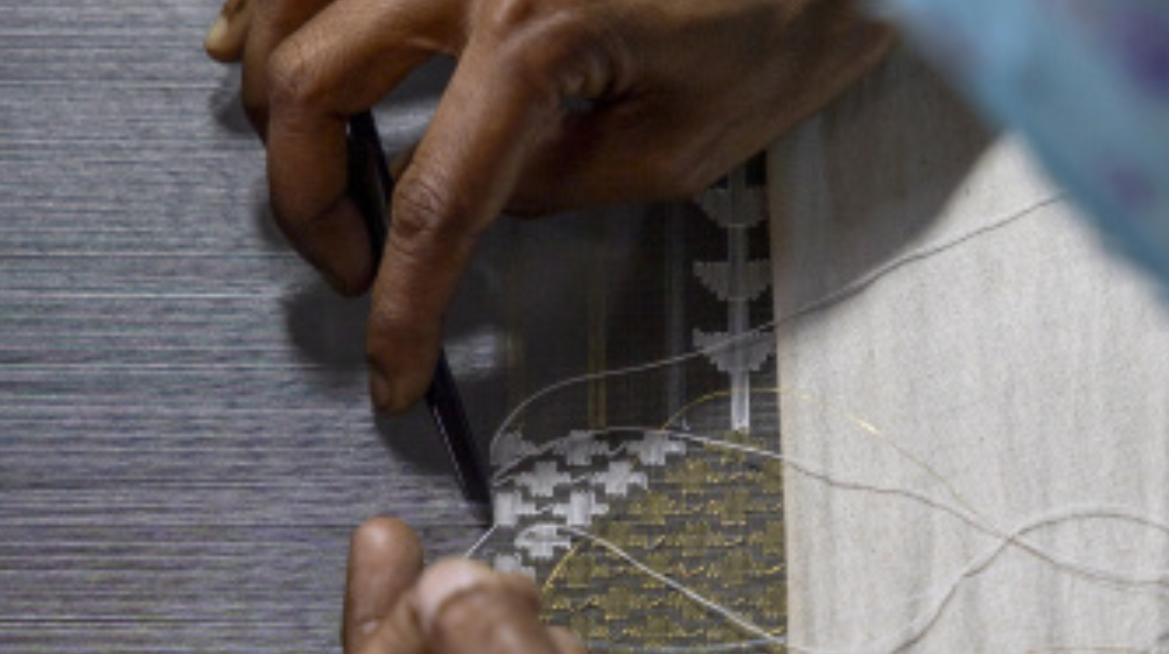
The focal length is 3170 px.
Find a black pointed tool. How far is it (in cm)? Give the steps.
Pixel: (442, 379)
Endpoints: (351, 117), (488, 519)
Apparent size = sqrt((488 - 351)**2 + (519 - 117)**2) = 425 px
Real size ~ 10.5 cm
Depth = focal length * real size / apparent size = 3170 * 10.5 / 425 = 78.3 cm
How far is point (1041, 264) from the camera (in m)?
0.80
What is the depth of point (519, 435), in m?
0.80
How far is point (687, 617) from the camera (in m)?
0.79
